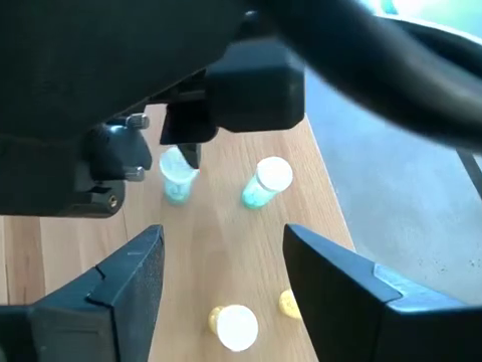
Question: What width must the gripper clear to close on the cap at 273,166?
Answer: Probably around 2.7 cm.

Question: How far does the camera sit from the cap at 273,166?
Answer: It's 24.3 cm away.

